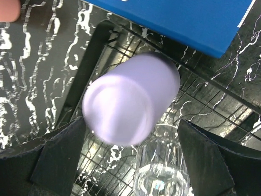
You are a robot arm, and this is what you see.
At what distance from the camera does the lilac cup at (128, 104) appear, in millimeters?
About 119 millimeters.
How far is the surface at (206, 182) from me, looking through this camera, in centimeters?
8.9 centimeters from the camera.
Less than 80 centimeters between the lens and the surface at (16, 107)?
Yes
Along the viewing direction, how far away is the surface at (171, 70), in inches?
The surface at (171, 70) sits about 7.7 inches away.
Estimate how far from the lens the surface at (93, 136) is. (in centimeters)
Depth: 33.8 centimeters.
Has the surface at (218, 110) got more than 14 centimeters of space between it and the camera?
Yes
